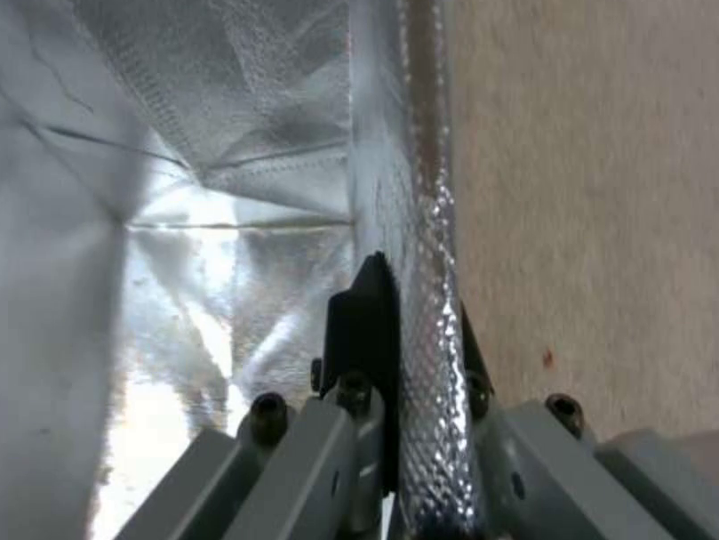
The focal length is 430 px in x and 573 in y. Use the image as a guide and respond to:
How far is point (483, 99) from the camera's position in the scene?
0.47m

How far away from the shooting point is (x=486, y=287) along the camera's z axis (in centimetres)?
40.2

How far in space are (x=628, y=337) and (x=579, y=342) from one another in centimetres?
5.7

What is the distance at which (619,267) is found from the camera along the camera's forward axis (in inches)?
17.19

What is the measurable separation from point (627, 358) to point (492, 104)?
0.765 feet

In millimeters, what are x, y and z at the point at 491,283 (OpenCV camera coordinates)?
(123, 9, 404)

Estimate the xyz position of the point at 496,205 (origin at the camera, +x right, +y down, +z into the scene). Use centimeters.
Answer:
(13.4, -4.7, 42.8)

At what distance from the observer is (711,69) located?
0.55 metres

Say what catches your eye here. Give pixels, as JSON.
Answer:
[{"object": "foil wall", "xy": [425, 320]}]

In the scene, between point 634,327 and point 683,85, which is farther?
point 683,85

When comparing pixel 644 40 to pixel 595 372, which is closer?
pixel 595 372

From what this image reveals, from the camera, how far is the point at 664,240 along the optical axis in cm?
45.8

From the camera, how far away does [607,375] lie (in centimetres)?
40.7

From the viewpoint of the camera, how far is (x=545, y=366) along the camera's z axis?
0.39 metres

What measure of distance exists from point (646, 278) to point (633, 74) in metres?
0.21

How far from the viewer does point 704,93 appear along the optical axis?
0.54 metres
